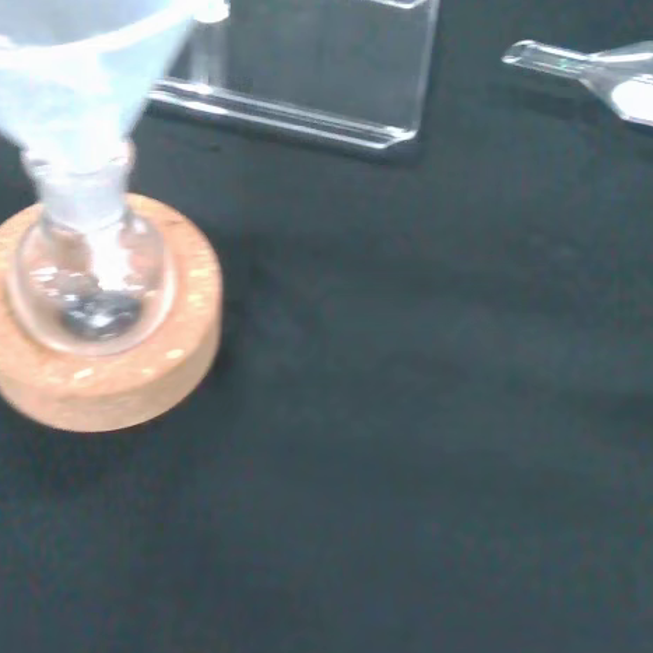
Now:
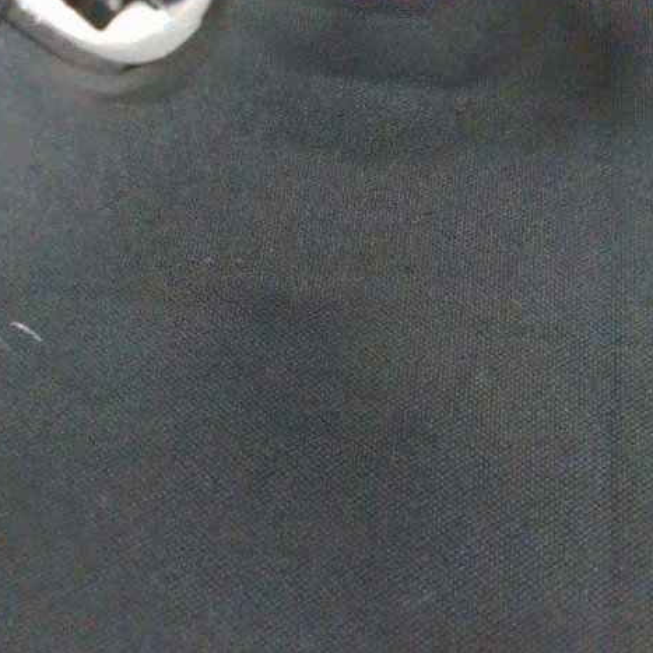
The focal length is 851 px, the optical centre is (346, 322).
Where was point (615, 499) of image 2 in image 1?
out of view
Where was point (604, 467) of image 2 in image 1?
out of view
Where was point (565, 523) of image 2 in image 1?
out of view
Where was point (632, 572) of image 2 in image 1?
out of view
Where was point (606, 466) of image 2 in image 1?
out of view
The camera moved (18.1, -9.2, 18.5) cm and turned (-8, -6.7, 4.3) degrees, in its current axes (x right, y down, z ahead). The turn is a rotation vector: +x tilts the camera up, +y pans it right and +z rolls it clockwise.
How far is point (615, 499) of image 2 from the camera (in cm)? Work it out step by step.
In image 1: out of view, so can't triangulate
Depth by eye ~ 13.6 cm
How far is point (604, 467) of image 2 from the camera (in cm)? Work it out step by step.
In image 1: out of view, so can't triangulate
Depth by eye ~ 13.8 cm
